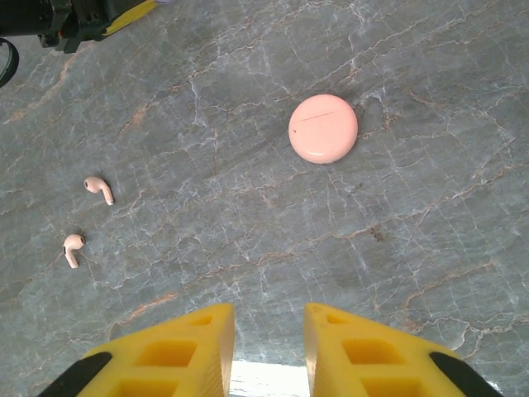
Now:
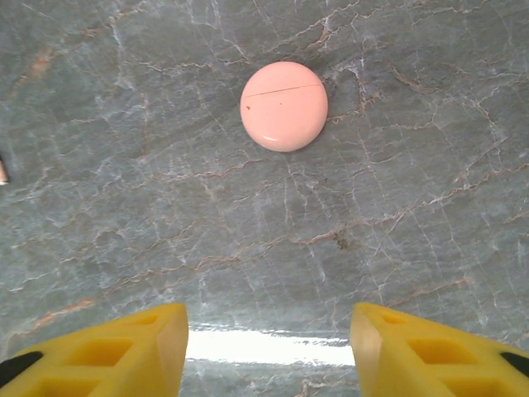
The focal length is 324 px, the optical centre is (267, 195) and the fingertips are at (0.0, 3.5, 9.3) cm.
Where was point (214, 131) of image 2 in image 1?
[268, 152]
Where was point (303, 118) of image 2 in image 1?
[338, 136]
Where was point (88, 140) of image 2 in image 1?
[173, 166]
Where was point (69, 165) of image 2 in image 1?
[158, 186]
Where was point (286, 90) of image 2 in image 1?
[323, 115]
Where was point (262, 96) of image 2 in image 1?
[305, 121]
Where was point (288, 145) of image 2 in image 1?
[327, 158]
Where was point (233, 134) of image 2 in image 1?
[283, 154]
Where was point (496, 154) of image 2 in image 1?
[507, 152]
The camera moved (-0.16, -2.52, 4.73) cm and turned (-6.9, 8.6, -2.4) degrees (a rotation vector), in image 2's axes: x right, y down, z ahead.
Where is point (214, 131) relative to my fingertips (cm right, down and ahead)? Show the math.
In image 1: (268, 152)
Lens distortion: small
With the camera's turn undone = (268, 152) rotated by (6.9, -8.6, 2.4) degrees = (221, 110)
Parallax in y = 110 − 131 = -21 px
Pixels from centre = 110 − 195 = -85 px
Depth = (focal length × move down − pixels from centre × move ahead) ÷ parallax = (324 × (-2.52) − (-85) × 4.73) ÷ (-21) = (-816.48 − (-402.05)) ÷ (-21) = -414.43 ÷ (-21) = 19.7 cm
Right of the camera = (x − centre x) × depth ÷ focal length = (214 − 267) × 19.7 ÷ 324 = -3.2 cm
Down from the camera = (y − centre y) × depth ÷ focal length = (131 − 195) × 19.7 ÷ 324 = -3.9 cm
From the fingertips = (right, down, depth) − fingertips = (-3.2, -3.9, 19.7) − (0.0, 3.5, 9.3) = (-3.2, -7.4, 10.4) cm
Between the fingers? no
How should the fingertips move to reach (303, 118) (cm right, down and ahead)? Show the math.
In image 1: (338, 136)
Lens distortion: small
With the camera's turn undone = (338, 136) rotated by (6.9, -8.6, 2.4) degrees = (293, 98)
Parallax in y = 98 − 118 = -20 px
Pixels from centre = 98 − 195 = -97 px
Depth = (focal length × move down − pixels from centre × move ahead) ÷ parallax = (324 × (-2.52) − (-97) × 4.73) ÷ (-20) = (-816.48 − (-458.81)) ÷ (-20) = -357.67 ÷ (-20) = 17.9 cm
Right of the camera = (x − centre x) × depth ÷ focal length = (303 − 267) × 17.9 ÷ 324 = 2.0 cm
Down from the camera = (y − centre y) × depth ÷ focal length = (118 − 195) × 17.9 ÷ 324 = -4.3 cm
From the fingertips = (right, down, depth) − fingertips = (2.0, -4.3, 17.9) − (0.0, 3.5, 9.3) = (2.0, -7.8, 8.6) cm
Between the fingers? no
